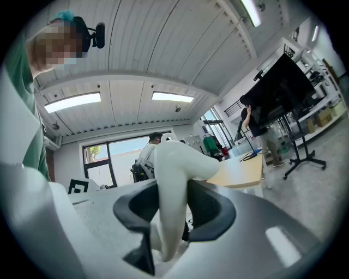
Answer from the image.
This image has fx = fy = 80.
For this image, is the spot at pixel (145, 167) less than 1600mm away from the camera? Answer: Yep.
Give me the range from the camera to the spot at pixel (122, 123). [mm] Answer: 2428
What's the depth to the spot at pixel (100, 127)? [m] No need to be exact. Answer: 2.08
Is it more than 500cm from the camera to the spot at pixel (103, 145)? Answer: Nope.
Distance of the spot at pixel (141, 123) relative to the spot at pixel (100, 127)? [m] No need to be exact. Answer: 1.42
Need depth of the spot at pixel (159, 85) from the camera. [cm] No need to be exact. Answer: 175
